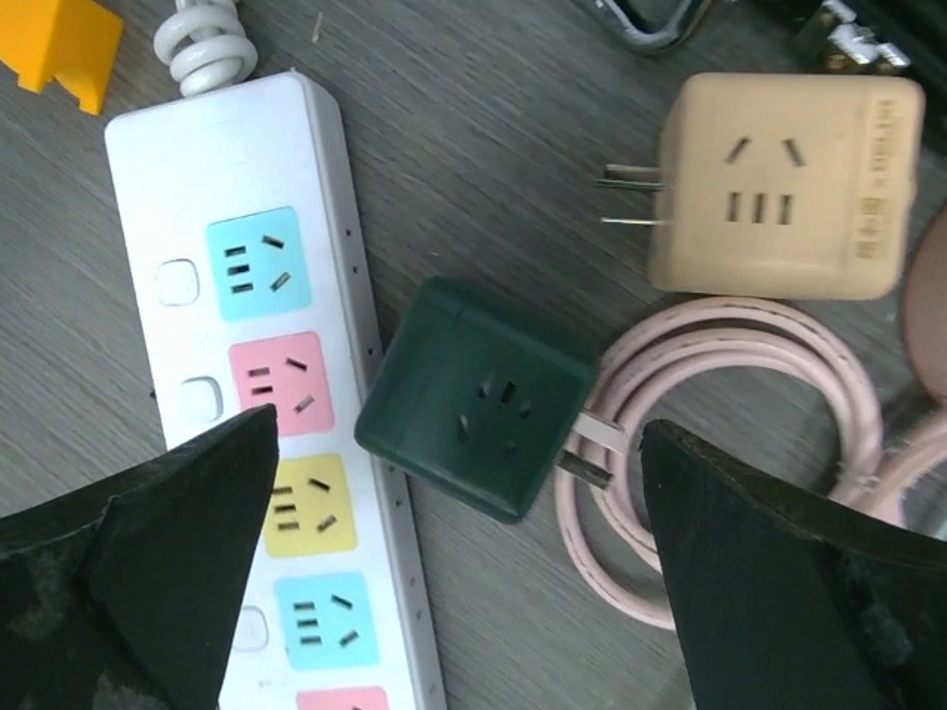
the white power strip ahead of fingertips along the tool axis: 4 in
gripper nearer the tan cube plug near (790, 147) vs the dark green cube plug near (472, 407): The dark green cube plug
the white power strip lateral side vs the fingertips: Left
